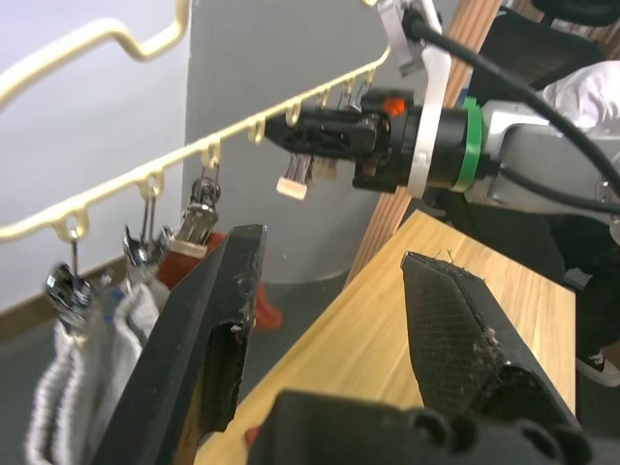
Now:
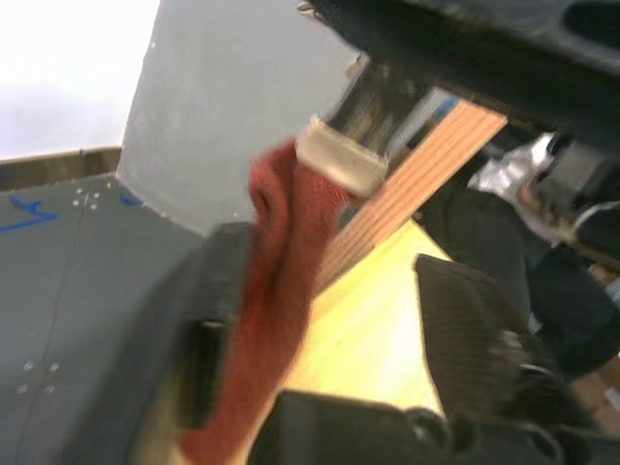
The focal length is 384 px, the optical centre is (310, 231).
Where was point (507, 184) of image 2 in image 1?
hidden
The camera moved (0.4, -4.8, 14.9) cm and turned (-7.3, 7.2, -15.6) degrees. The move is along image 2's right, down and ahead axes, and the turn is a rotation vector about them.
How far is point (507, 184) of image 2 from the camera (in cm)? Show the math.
In image 1: hidden, so can't triangulate
Depth ≈ 109.6 cm
